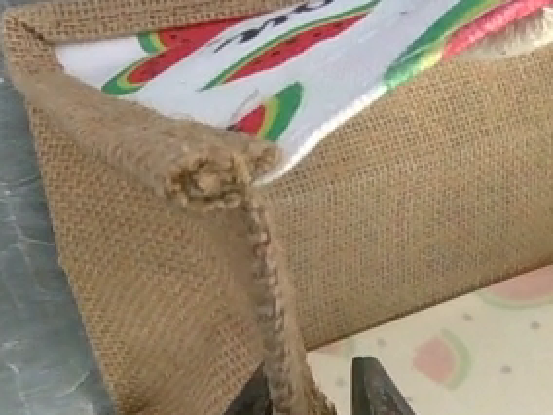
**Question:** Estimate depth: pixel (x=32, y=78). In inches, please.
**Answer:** About 7.7 inches from the camera.

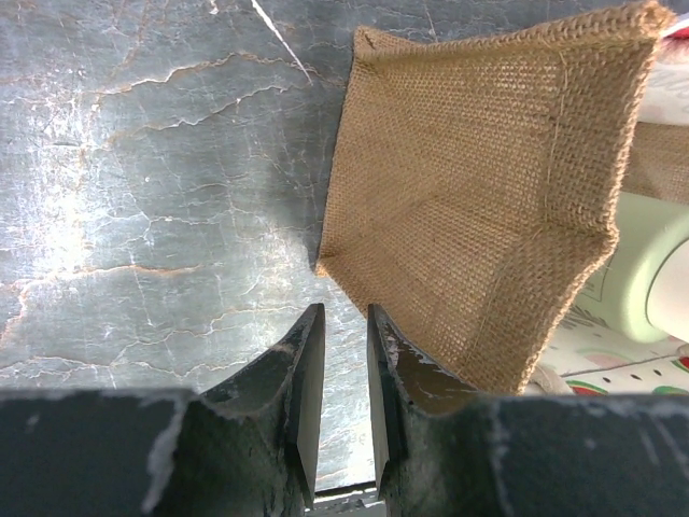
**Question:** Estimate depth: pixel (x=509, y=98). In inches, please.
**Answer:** About 5.4 inches from the camera.

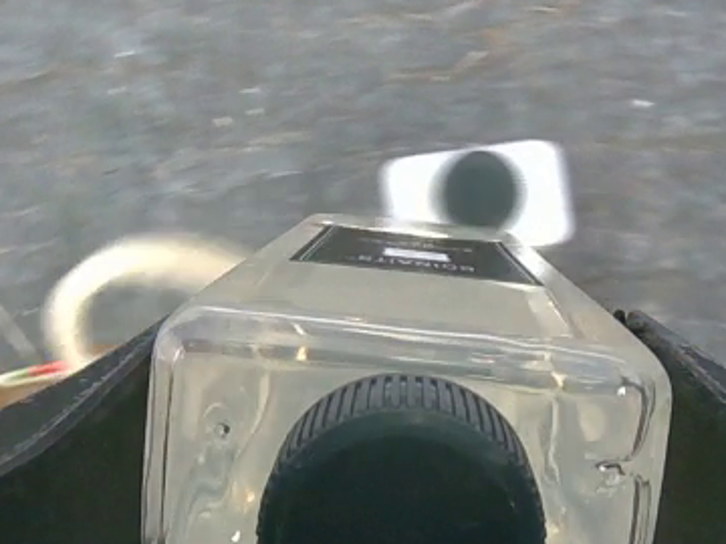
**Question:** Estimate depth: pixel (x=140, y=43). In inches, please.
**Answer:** About 20.3 inches from the camera.

